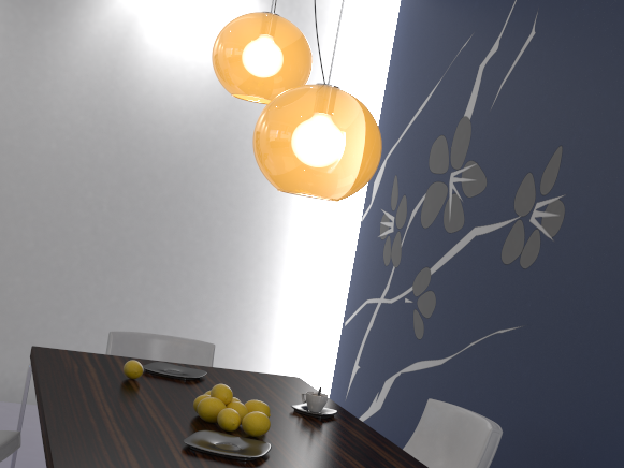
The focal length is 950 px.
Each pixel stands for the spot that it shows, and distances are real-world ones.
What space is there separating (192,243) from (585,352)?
10.8ft

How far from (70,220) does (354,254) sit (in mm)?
1881

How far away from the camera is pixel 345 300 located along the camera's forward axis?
269 inches

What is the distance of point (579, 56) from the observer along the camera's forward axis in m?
4.25

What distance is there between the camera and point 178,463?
2.48m

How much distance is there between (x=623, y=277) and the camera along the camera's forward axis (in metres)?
3.68

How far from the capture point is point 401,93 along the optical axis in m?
6.20

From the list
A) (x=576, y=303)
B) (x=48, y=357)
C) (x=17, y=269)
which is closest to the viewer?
(x=48, y=357)

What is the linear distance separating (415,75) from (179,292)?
2.13 m

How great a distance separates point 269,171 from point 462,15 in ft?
10.8

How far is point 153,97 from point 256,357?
191cm

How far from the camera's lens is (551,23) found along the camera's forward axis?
4.53 m

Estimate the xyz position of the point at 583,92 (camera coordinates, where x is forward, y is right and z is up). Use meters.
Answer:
(4.16, 1.20, 0.63)

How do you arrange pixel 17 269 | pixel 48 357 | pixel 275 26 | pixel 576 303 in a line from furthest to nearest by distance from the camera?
pixel 17 269, pixel 576 303, pixel 48 357, pixel 275 26

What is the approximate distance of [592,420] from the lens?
3717mm

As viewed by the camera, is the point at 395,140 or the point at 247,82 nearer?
the point at 247,82

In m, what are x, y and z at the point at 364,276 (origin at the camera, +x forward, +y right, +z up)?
(6.27, 0.35, -0.28)

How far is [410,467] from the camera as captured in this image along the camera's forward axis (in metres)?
2.86

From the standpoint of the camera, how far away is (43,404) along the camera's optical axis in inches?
114

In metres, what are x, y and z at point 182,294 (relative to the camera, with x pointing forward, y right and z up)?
(6.47, -0.87, -0.41)

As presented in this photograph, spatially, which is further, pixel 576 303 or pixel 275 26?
pixel 576 303

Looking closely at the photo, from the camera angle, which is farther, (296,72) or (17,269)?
(17,269)

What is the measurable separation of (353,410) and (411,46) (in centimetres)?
238
